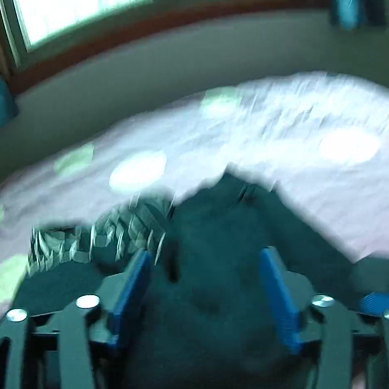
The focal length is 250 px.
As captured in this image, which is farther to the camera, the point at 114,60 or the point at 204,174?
the point at 114,60

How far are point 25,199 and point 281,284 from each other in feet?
1.842

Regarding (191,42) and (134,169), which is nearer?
(134,169)

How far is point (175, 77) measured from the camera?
70.3 cm

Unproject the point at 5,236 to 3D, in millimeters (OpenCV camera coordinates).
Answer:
(-375, 85, 394)

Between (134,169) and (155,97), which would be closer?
(134,169)

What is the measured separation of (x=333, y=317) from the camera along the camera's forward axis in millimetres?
65

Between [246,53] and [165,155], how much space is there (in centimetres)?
51.0

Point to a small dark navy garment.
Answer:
(215,294)

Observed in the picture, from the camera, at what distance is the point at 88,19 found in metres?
0.604

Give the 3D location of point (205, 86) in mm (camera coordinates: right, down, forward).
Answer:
(31, -333, 736)

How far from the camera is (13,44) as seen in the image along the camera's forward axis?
54.7 centimetres

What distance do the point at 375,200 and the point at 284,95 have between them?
1.299 ft

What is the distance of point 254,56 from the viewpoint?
72.5 centimetres

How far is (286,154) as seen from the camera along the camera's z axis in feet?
1.171

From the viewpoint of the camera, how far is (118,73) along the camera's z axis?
2.161 feet

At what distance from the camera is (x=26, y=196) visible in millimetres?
483

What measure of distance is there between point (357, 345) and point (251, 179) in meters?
0.274

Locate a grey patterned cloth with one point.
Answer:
(108, 236)
